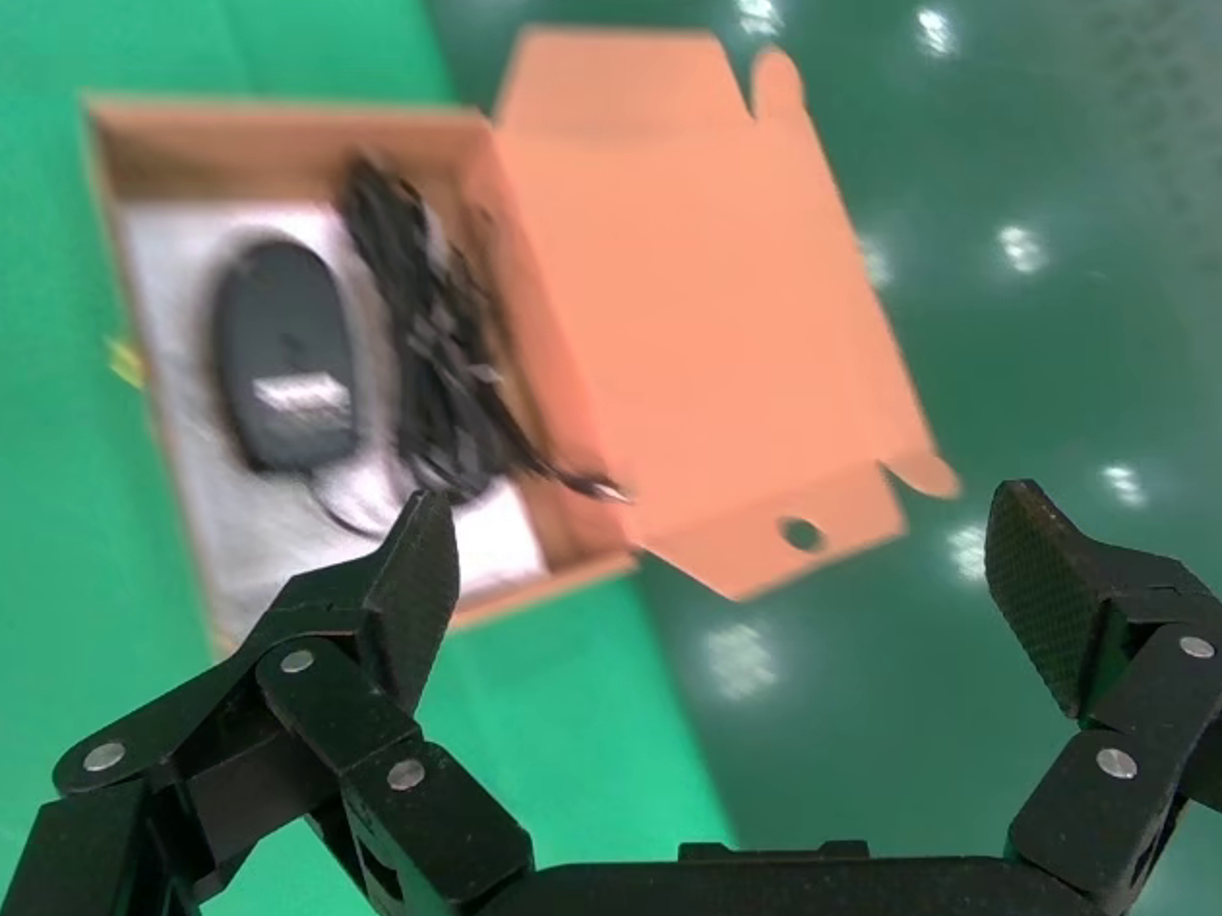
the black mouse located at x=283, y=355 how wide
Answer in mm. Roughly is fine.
About 56 mm

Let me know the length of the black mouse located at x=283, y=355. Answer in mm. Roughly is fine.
About 109 mm

